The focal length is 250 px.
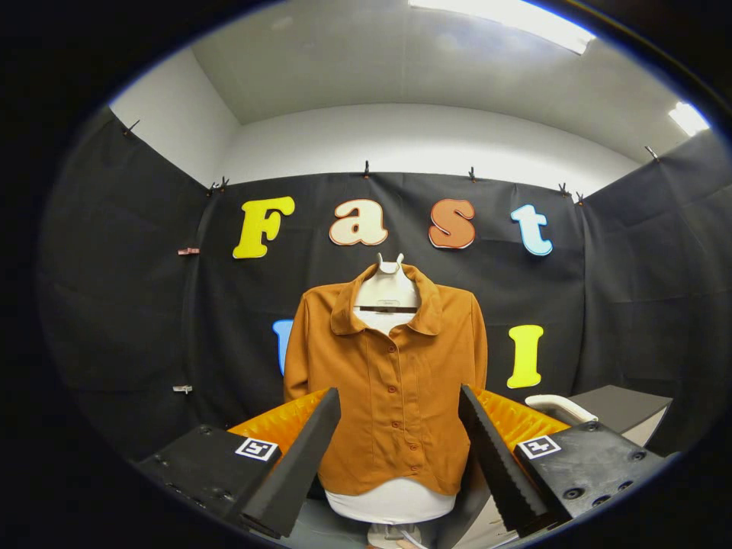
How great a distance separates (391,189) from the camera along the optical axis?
1060 millimetres

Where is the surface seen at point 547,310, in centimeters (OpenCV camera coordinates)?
(78.5, 17.7, 87.3)

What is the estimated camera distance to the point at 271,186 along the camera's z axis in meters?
1.108

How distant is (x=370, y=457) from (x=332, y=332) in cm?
33.1

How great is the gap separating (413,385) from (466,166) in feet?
4.121

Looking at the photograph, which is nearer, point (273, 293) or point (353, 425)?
point (353, 425)

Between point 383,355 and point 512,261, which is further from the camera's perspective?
point 512,261

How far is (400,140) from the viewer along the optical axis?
1.287m

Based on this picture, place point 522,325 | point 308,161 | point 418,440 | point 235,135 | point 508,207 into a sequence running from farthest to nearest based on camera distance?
point 235,135 → point 308,161 → point 508,207 → point 522,325 → point 418,440

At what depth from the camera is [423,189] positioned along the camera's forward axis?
104.4 centimetres

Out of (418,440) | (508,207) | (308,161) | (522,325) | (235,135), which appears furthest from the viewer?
(235,135)

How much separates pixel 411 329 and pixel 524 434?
0.422 m

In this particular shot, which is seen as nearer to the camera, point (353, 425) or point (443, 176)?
point (353, 425)

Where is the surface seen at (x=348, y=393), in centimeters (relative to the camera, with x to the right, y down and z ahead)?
(-4.3, 27.7, 45.6)

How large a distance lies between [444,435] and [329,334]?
348mm

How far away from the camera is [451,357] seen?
0.461m

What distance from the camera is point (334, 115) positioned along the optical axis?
144.4 centimetres

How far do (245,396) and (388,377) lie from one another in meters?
0.770

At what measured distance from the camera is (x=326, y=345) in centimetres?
49.6

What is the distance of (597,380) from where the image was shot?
662 mm

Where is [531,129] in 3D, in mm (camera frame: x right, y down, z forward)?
(1186, -1315, 1268)

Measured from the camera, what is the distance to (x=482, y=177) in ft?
3.609

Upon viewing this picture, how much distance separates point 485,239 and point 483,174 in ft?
1.549
